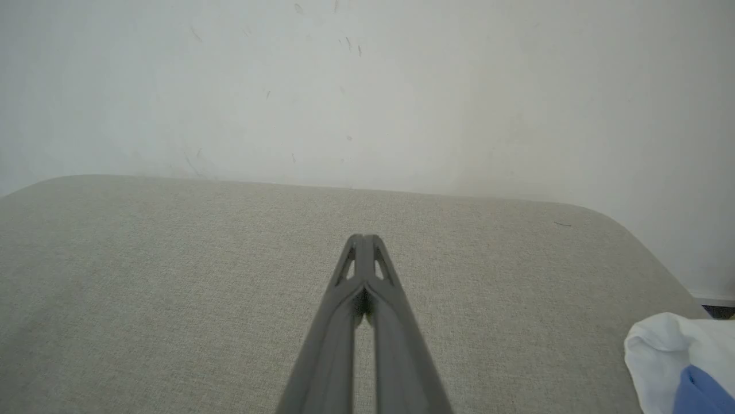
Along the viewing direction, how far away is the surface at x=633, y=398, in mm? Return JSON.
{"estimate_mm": 191}
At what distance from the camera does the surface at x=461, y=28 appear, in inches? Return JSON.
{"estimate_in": 17.5}
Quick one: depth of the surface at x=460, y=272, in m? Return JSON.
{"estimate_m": 0.290}
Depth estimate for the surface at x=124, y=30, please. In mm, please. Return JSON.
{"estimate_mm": 523}
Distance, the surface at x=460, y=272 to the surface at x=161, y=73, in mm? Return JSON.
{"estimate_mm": 667}
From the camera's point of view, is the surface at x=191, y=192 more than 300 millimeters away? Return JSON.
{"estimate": true}
